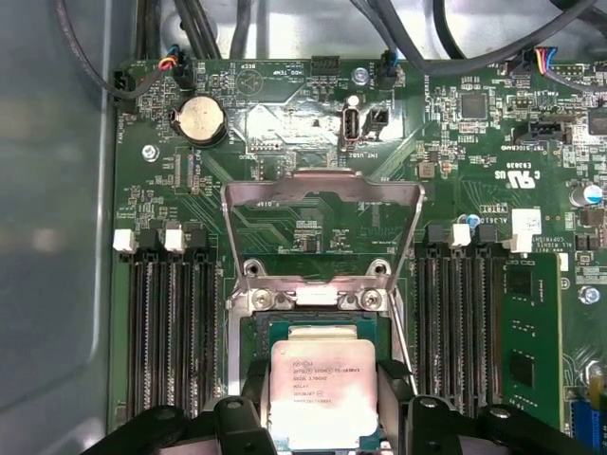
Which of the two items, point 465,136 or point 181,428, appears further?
point 465,136

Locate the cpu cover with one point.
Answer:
(285, 190)

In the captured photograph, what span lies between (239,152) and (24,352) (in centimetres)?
10.8

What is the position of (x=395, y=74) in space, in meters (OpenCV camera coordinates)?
(0.040, -0.067, 0.159)

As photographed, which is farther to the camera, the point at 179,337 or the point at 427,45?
the point at 427,45

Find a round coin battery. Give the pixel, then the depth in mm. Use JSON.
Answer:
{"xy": [201, 118], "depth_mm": 164}

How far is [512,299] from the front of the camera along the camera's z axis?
0.493 ft

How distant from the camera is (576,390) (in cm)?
16.2

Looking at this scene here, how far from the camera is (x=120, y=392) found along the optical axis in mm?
161

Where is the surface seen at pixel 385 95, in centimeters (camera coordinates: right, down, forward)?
(3.8, -6.2, 17.1)

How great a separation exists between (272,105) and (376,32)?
67 millimetres

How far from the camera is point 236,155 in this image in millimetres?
169

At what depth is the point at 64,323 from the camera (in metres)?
0.137

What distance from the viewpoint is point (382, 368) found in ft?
0.471

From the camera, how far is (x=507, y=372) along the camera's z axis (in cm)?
15.2

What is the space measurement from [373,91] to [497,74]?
0.191ft

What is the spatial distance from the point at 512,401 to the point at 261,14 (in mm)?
210

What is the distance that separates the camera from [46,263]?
0.128 metres
